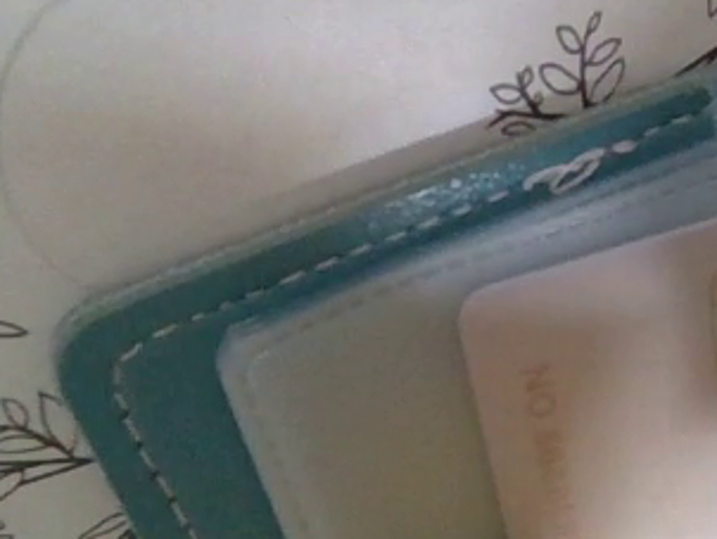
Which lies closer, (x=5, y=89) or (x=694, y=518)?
(x=5, y=89)

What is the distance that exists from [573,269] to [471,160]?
13 millimetres

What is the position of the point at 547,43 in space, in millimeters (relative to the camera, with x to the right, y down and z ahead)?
(16, -19, 76)

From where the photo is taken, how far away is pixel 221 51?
0.225ft

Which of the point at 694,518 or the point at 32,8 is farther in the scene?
the point at 694,518

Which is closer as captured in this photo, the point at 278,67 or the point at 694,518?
the point at 278,67

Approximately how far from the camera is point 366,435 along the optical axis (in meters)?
0.079

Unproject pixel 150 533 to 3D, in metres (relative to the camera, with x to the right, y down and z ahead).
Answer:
(-0.017, 0.022, 0.079)

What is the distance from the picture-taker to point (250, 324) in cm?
7.3

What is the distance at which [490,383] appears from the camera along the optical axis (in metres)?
0.080

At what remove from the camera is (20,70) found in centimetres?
6.6

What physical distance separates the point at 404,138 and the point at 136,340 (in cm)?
2.6

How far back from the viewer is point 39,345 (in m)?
0.073

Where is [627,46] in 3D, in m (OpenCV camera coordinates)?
(0.023, -0.019, 0.078)

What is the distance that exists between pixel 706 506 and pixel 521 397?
1.03 inches

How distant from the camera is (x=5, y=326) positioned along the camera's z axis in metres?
0.072

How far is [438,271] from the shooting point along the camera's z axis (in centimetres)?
7.6

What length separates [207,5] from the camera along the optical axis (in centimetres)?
6.7

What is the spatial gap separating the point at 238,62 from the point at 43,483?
0.037 meters
